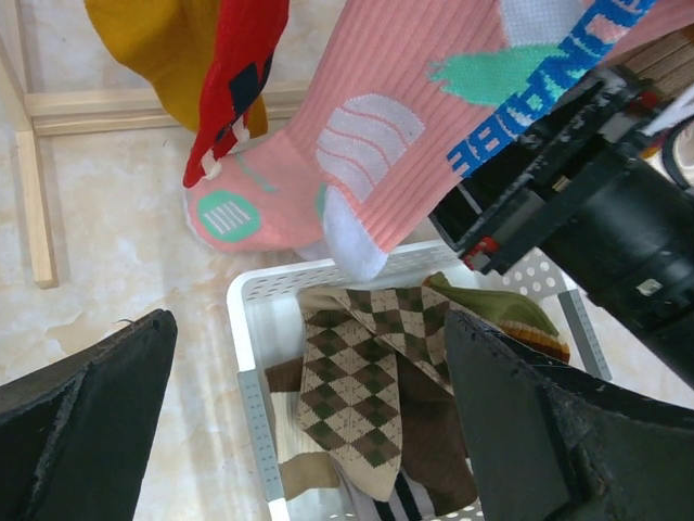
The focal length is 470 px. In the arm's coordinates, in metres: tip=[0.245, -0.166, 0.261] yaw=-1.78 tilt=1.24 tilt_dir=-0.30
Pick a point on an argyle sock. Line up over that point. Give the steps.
Argyle sock: at (362, 380)
Going straight down, the gripper lands at: (221, 390)
Error right in the image ≈ 0.101 m
Error up in the image ≈ 0.006 m
Image right, in the arm's axes = (cos(yaw), sin(yaw)) = (cos(-1.78), sin(-1.78)) = (-0.208, -0.978)
Image up, in the arm's axes = (-sin(yaw), cos(yaw)) = (0.978, -0.208)
Move = error right · image right + error up · image up = 0.101 · (-0.208, -0.978) + 0.006 · (0.978, -0.208) = (-0.015, -0.100) m
Target = tip + move = (0.245, -0.166) + (-0.015, -0.100) = (0.230, -0.266) m
Distance to move = √((-0.015)² + (-0.100)²) = 0.101 m
Lined up before moving (within 0.02 m)? 0.101 ≥ 0.02, so no
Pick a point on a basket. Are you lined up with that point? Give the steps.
Basket: at (245, 338)
Going straight down, the gripper lands at: (221, 390)
Error right in the image ≈ 0.004 m
Error up in the image ≈ 0.025 m
Image right, in the arm's axes = (cos(yaw), sin(yaw)) = (cos(-1.78), sin(-1.78)) = (-0.208, -0.978)
Image up, in the arm's axes = (-sin(yaw), cos(yaw)) = (0.978, -0.208)
Move = error right · image right + error up · image up = 0.004 · (-0.208, -0.978) + 0.025 · (0.978, -0.208) = (0.024, -0.009) m
Target = tip + move = (0.245, -0.166) + (0.024, -0.009) = (0.269, -0.175) m
Distance to move = √(0.024² + (-0.009)²) = 0.026 m
Lined up (within 0.02 m)? 0.026 ≥ 0.02, so no
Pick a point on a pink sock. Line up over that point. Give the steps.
Pink sock: at (406, 142)
Going straight down, the gripper lands at: (221, 390)
Error right in the image ≈ 0.037 m
Error up in the image ≈ 0.070 m
Image right, in the arm's axes = (cos(yaw), sin(yaw)) = (cos(-1.78), sin(-1.78)) = (-0.208, -0.978)
Image up, in the arm's axes = (-sin(yaw), cos(yaw)) = (0.978, -0.208)
Move = error right · image right + error up · image up = 0.037 · (-0.208, -0.978) + 0.070 · (0.978, -0.208) = (0.061, -0.051) m
Target = tip + move = (0.245, -0.166) + (0.061, -0.051) = (0.306, -0.217) m
Distance to move = √(0.061² + (-0.051)²) = 0.080 m
Lined up before moving (within 0.02 m)? 0.080 ≥ 0.02, so no
